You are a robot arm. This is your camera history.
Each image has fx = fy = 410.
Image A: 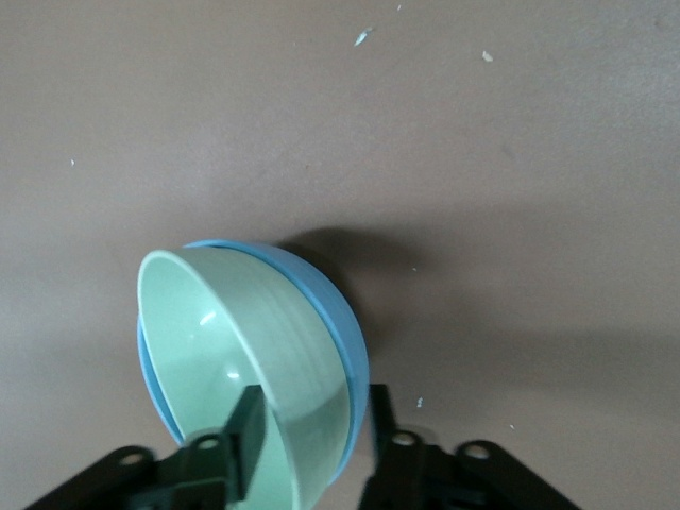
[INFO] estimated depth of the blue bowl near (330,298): 175 millimeters
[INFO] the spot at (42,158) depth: 311 millimeters
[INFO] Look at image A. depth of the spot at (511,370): 199 millimeters
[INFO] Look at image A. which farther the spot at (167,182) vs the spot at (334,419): The spot at (167,182)
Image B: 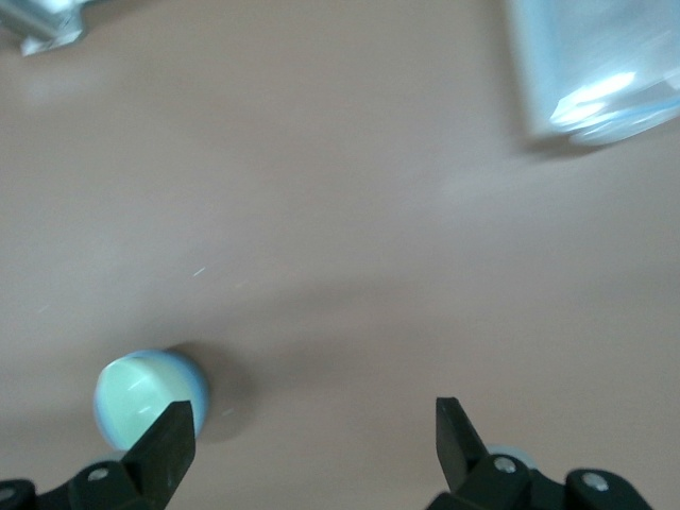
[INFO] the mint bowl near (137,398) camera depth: 456 millimeters
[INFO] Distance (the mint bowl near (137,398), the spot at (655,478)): 586 millimeters
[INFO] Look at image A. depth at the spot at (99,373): 345 millimeters
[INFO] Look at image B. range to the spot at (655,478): 458 millimeters
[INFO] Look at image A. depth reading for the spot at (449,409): 217 millimeters
